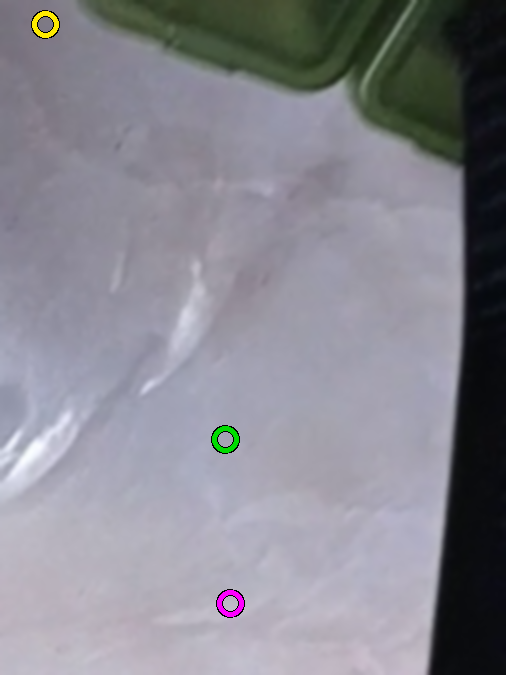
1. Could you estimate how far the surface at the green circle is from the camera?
Around 0.142 meters.
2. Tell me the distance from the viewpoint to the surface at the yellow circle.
Around 0.101 meters.
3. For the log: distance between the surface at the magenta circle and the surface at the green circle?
Around 0.039 meters.
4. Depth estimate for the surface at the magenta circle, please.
Around 0.164 meters.
